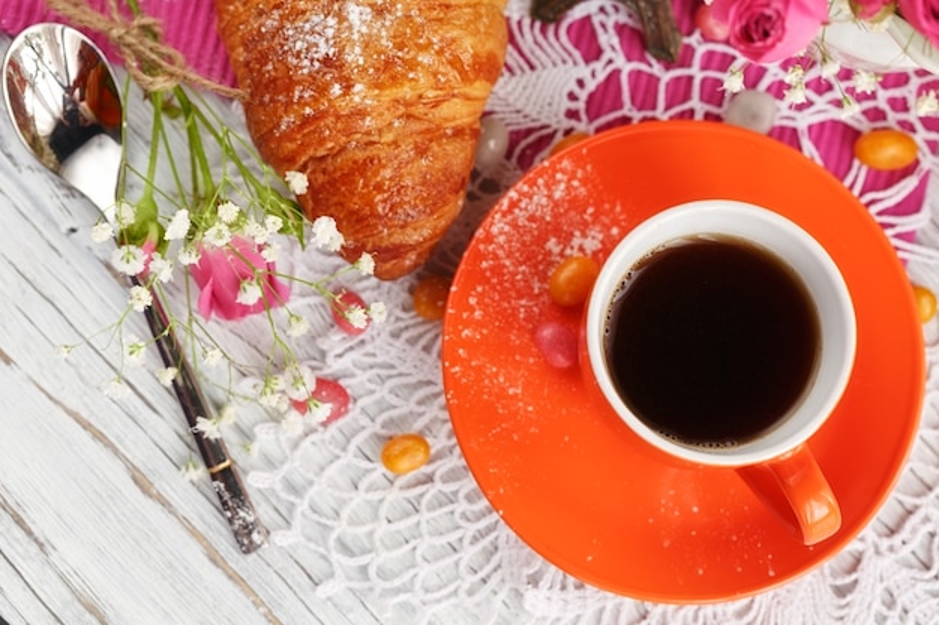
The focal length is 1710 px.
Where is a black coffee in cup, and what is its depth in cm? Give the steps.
Position in the image: (711, 340)
Edges: (605, 337), (819, 343)
Span in the image = √((819 − 605)² + (343 − 337)²) = 214 px
Physical span ≈ 6.0 cm
Distance from the camera = focal length × physical span / span in the image = 1710 × 6.0 / 214 = 47.9 cm
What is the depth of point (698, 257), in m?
0.47
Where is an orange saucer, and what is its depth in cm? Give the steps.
Position in the image: (587, 445)
Edges: (632, 126), (690, 598)
Span in the image = √((690 − 632)² + (598 − 126)²) = 476 px
Physical span ≈ 13.8 cm
Distance from the camera = focal length × physical span / span in the image = 1710 × 13.8 / 476 = 49.6 cm
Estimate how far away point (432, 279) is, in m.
0.53
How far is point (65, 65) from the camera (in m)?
0.52
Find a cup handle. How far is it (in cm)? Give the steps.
Position in the image: (797, 493)
Edges: (765, 462), (834, 532)
Span in the image = √((834 − 765)² + (532 − 462)²) = 98 px
Physical span ≈ 2.6 cm
Distance from the camera = focal length × physical span / span in the image = 1710 × 2.6 / 98 = 45.4 cm
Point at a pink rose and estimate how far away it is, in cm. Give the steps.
Position in the image: (236, 281)
Edges: (189, 270), (288, 293)
Span in the image = √((288 − 189)² + (293 − 270)²) = 102 px
Physical span ≈ 3.0 cm
Distance from the camera = focal length × physical span / span in the image = 1710 × 3.0 / 102 = 50.3 cm
